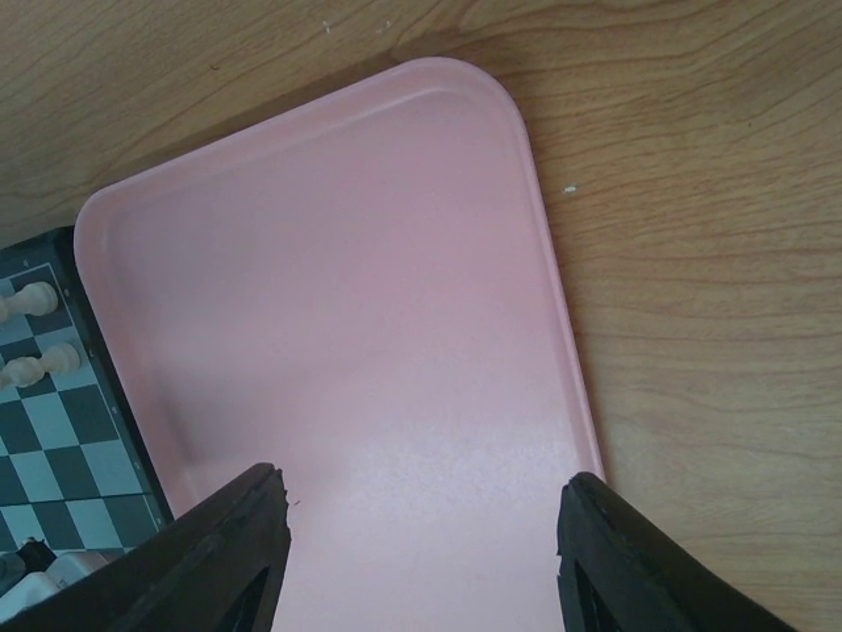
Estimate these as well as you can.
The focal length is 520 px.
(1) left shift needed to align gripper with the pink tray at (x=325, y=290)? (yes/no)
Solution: yes
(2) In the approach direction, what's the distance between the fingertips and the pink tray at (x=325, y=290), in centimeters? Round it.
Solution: ~13 cm
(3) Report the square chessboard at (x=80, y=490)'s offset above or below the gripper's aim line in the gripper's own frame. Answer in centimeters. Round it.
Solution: down 14 cm
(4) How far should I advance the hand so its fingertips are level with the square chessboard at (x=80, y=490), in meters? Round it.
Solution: ~0.14 m
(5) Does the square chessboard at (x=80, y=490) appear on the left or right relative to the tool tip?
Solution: left
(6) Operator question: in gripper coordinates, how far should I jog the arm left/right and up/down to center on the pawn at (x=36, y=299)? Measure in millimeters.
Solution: left 193 mm, down 30 mm
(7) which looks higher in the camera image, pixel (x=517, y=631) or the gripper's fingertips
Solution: the gripper's fingertips
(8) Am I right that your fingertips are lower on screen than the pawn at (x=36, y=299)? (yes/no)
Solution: yes
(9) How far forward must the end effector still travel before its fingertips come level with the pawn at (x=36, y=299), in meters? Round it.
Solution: ~0.15 m
